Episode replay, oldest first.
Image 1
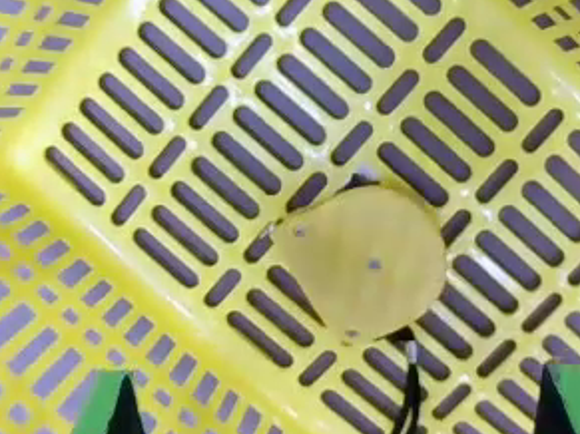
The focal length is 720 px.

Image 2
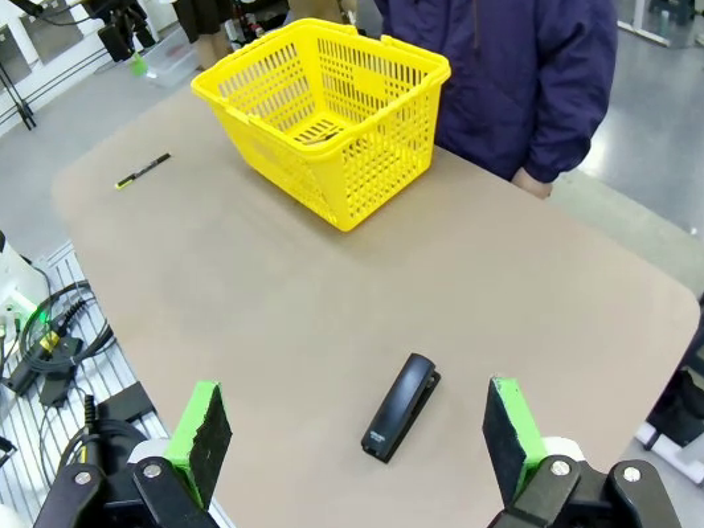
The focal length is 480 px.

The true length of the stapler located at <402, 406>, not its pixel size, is 115 mm.
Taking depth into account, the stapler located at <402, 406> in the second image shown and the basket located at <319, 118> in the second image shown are 602 mm apart.
